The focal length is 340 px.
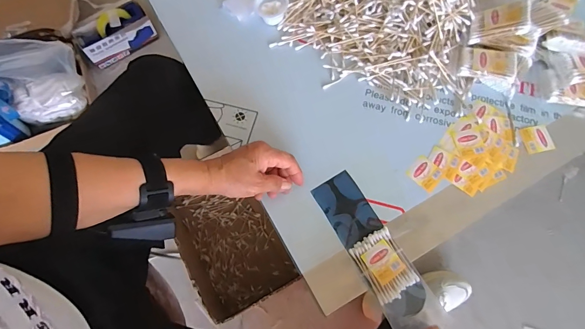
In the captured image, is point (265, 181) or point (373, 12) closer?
point (265, 181)

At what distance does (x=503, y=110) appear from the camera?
0.51m

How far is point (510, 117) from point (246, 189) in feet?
1.32

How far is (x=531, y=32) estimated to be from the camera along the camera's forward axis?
47.8 centimetres

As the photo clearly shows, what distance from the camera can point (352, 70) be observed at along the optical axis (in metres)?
0.52

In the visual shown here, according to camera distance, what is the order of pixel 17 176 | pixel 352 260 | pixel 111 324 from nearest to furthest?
pixel 17 176, pixel 111 324, pixel 352 260

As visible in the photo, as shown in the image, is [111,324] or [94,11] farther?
[94,11]

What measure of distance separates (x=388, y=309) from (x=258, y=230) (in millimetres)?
512

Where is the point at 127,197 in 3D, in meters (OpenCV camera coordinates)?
(-0.168, 0.034, 0.345)

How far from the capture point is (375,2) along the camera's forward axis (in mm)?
517

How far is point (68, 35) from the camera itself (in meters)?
0.97

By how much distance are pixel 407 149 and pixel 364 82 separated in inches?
4.72

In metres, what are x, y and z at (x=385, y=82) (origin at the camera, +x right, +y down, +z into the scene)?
(0.140, -0.123, 0.510)

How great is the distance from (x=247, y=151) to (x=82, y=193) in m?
0.17

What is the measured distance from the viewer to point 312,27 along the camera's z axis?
20.77 inches

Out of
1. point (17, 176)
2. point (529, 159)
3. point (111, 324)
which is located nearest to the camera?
point (17, 176)

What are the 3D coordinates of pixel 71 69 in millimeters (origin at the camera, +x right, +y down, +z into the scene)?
(-559, -240, 861)

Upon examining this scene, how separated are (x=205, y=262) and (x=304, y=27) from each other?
24.08 inches

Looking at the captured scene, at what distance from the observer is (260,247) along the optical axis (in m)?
0.87

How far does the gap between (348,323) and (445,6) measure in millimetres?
679

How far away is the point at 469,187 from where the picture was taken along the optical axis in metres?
0.47

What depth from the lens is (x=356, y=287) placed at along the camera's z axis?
0.42 meters

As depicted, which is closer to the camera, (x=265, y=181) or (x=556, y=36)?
(x=265, y=181)
